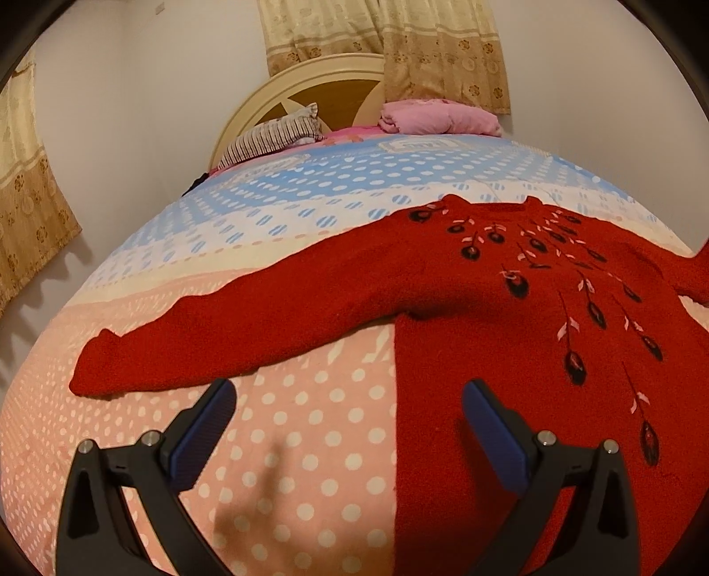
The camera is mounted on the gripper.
* **deeper object, the spot at (290, 225) vs the spot at (449, 335):** spot at (290, 225)
* **more remote of the spot at (430, 369) and the spot at (547, 177):** spot at (547, 177)
* **measured depth of the spot at (359, 492) (m):** 0.11
* **the spot at (567, 209) ↔ the spot at (430, 369) distance (m):** 0.39
* **depth of the spot at (567, 209) (m):** 0.31
